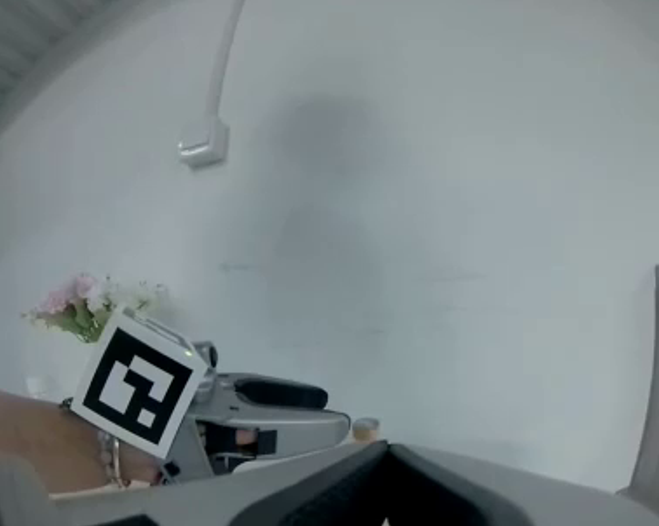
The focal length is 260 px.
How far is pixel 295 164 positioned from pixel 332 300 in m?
0.276

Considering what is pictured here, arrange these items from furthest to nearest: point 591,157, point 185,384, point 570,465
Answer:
point 591,157
point 570,465
point 185,384

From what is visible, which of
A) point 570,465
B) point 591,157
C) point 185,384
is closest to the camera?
point 185,384

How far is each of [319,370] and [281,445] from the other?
0.976 ft

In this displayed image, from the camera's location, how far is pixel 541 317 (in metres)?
0.395

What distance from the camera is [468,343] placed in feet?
1.366

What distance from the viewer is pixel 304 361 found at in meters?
0.467

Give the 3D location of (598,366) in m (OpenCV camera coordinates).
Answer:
(0.570, 0.202, 0.349)

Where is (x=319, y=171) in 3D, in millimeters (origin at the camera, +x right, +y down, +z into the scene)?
(-21, -177, 514)

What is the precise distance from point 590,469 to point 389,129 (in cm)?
91.0

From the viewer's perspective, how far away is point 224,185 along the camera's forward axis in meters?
0.550

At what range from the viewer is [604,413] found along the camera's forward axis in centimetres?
32.5

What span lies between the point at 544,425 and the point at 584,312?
25.9cm

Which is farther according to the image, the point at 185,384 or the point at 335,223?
the point at 335,223

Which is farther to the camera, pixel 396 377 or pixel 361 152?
pixel 361 152

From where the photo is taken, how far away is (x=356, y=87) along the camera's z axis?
531 millimetres

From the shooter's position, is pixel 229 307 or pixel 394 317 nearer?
pixel 394 317

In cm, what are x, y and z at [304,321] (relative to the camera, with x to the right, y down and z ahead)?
(-4.8, 10.5, 47.8)

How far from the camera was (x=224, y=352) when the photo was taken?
19.67 inches

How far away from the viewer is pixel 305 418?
18.0cm

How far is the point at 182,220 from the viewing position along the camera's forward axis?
22.03 inches

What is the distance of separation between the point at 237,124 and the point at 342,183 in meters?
0.284

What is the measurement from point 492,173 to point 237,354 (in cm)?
61.3
